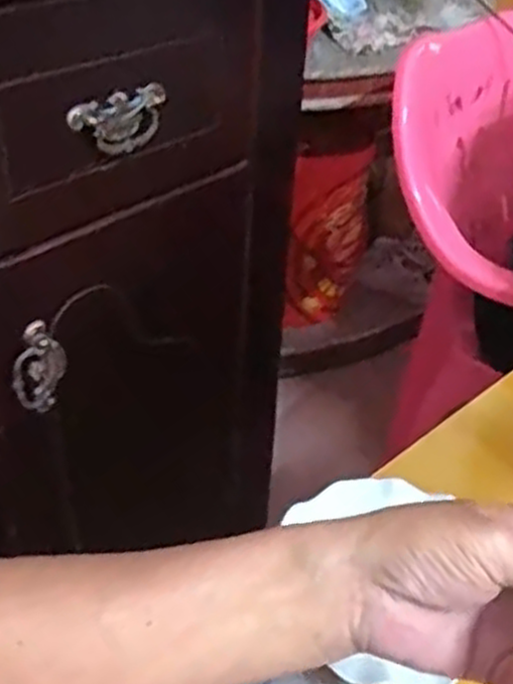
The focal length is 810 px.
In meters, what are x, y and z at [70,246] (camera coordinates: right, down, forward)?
(-0.147, -0.074, 0.659)

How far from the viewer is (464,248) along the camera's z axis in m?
0.949

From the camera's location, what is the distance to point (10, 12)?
54.9 cm

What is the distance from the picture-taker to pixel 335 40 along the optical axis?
1338mm

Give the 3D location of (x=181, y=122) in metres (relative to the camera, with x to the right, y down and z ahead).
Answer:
(-0.061, -0.180, 0.693)

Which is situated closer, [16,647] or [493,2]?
[16,647]

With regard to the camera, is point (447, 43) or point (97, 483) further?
point (447, 43)

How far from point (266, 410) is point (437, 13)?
31.80 inches

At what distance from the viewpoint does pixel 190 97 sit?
2.255ft

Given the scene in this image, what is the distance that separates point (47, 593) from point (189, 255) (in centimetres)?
46.1

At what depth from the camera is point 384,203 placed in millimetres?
1653

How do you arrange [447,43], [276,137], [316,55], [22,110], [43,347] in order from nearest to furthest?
[22,110]
[43,347]
[276,137]
[447,43]
[316,55]

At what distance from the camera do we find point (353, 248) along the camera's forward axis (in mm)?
1577

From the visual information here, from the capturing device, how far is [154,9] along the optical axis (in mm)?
632

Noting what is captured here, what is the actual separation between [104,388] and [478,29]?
806 millimetres

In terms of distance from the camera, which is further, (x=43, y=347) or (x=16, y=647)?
(x=43, y=347)

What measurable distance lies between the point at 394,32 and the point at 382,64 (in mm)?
112

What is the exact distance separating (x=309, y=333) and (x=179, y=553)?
4.226 ft

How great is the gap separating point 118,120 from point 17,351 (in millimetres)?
198

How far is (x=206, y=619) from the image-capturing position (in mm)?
342

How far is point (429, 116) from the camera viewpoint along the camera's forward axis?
1.123 meters

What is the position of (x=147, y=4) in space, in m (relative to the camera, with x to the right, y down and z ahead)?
(-0.079, -0.247, 0.627)

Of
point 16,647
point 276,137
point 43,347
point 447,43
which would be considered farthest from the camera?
point 447,43
